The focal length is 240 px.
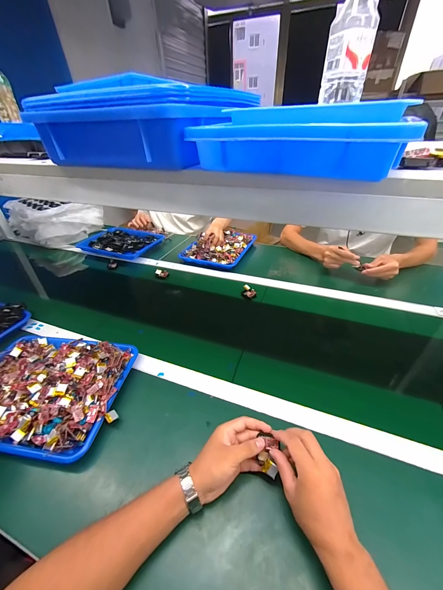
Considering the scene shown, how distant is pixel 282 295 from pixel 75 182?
625 mm

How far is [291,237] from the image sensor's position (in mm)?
964

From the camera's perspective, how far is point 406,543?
1.098ft

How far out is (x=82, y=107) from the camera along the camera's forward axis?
0.904 feet

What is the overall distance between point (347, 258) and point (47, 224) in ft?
3.923

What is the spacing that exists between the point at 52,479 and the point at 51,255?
98.6cm

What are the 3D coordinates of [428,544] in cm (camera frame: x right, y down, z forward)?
(28.1, 33.9, 32.5)

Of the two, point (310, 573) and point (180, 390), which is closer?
point (310, 573)

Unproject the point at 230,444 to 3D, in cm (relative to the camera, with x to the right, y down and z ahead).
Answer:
(1.3, 22.9, 36.7)

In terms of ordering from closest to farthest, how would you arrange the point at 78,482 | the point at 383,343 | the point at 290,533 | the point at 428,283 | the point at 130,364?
the point at 290,533, the point at 78,482, the point at 130,364, the point at 428,283, the point at 383,343

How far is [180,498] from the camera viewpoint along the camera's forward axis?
32.6cm

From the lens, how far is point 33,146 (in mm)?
436

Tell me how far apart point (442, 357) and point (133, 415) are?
848 mm

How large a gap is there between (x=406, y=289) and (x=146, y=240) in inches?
44.21

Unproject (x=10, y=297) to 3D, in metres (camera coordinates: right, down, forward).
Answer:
(-0.999, 0.011, 1.135)

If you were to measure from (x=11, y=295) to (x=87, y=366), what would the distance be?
0.970m

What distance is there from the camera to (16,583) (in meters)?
0.262

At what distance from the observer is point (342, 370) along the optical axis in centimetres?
119.1

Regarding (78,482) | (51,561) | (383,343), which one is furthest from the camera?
(383,343)

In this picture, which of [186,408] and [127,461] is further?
[186,408]

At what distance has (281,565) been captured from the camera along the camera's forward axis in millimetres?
308

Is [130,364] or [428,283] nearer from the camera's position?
[130,364]

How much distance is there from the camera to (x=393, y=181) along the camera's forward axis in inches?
9.18
